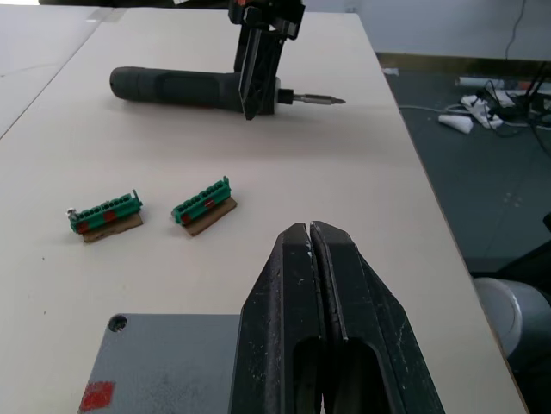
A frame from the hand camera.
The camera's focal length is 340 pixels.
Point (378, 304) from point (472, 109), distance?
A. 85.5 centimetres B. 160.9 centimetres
B
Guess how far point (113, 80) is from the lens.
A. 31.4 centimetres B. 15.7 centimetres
A
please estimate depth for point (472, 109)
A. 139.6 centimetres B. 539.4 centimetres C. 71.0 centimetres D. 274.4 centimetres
A
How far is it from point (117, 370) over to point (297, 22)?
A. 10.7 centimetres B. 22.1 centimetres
B
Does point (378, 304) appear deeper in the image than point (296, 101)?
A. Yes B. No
B
